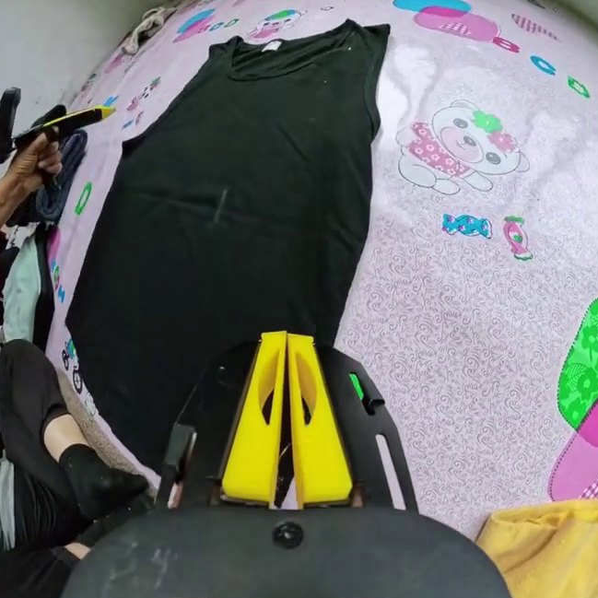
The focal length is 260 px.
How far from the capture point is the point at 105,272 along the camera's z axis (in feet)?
2.04

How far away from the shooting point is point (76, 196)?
0.85 m

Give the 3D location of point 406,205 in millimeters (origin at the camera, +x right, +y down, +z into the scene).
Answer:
(167, -149, 378)

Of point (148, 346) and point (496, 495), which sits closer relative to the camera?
point (496, 495)

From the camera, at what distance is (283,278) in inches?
16.62

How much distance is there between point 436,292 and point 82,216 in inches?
46.14

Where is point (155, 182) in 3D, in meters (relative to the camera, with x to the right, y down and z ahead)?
(-0.364, -0.310, 0.583)

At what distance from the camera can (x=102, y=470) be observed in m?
0.40

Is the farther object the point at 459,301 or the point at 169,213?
the point at 169,213

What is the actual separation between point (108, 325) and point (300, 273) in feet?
1.82

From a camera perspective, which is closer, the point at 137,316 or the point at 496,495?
the point at 496,495

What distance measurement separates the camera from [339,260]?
15.17 inches

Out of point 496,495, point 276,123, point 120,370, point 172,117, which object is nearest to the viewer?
point 496,495

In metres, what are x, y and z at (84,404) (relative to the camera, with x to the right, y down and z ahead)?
(-0.715, 0.329, 0.635)

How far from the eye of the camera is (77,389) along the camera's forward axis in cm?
66.6

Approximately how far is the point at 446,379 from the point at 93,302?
887 millimetres

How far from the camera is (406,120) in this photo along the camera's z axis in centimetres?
39.4

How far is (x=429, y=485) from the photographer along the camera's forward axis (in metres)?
0.31

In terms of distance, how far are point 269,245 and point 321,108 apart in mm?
298

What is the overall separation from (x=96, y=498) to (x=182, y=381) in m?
0.44

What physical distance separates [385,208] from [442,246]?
10.5 centimetres

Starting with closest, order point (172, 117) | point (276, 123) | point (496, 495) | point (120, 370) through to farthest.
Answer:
1. point (496, 495)
2. point (276, 123)
3. point (120, 370)
4. point (172, 117)

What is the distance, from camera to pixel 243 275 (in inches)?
17.71
